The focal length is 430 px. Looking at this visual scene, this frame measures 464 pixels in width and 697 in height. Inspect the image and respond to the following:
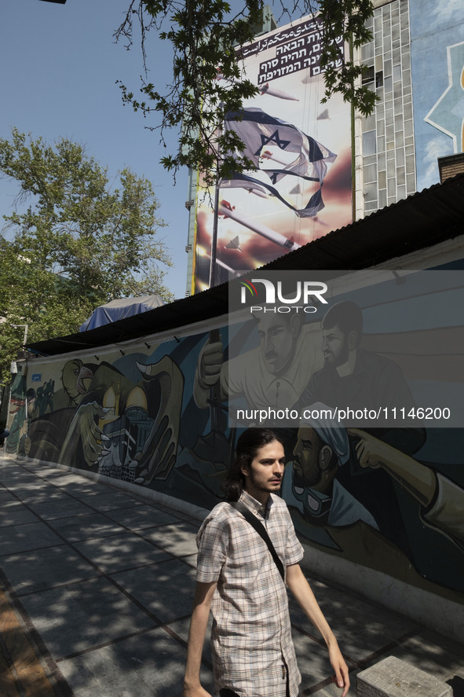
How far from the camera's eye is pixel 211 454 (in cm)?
785

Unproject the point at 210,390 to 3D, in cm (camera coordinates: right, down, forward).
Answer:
(-40, 78, 802)

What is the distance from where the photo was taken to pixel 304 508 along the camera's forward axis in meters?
5.77

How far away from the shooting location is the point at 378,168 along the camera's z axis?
79.3 ft

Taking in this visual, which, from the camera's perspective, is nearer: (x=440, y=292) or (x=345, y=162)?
(x=440, y=292)

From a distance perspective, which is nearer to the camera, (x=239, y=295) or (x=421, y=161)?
(x=239, y=295)

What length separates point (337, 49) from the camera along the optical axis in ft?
17.2

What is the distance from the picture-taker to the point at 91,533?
6930 mm

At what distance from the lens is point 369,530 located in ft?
16.0

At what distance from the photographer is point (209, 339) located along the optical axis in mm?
8242

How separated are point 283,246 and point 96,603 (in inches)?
915

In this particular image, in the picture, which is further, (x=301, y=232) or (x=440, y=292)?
(x=301, y=232)

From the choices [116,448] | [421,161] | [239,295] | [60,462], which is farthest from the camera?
[421,161]

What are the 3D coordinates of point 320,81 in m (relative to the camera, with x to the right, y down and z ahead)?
(5.39, -16.20, 26.09)

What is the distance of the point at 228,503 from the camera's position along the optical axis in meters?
2.20

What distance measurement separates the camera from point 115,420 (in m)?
11.2

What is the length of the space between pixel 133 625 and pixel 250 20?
7.27 m

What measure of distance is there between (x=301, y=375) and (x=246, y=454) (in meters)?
4.02

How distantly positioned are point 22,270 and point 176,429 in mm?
18053

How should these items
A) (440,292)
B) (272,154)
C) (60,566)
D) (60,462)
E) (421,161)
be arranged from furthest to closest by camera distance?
(272,154)
(421,161)
(60,462)
(60,566)
(440,292)

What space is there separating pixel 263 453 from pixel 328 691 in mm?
2424

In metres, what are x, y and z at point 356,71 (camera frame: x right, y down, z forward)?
(1.63, -3.64, 5.66)

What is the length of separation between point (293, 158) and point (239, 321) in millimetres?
22266
